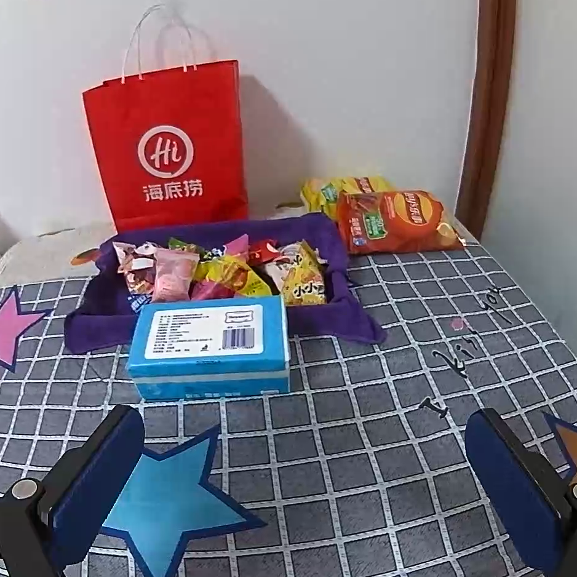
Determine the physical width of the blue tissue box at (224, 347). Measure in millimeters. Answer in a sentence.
The blue tissue box at (224, 347) has a width of 100 millimeters.
